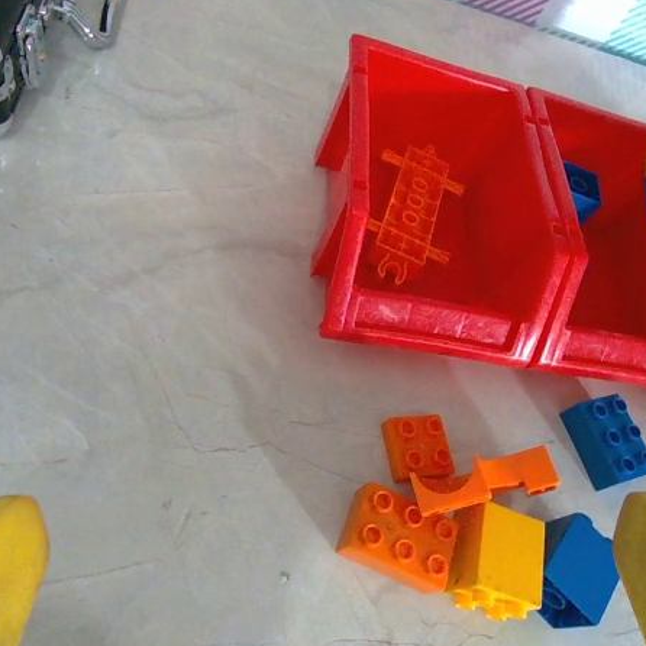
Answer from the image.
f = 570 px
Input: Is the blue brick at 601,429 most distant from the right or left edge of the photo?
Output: left
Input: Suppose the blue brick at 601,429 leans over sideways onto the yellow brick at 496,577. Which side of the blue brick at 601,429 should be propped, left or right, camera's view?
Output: left
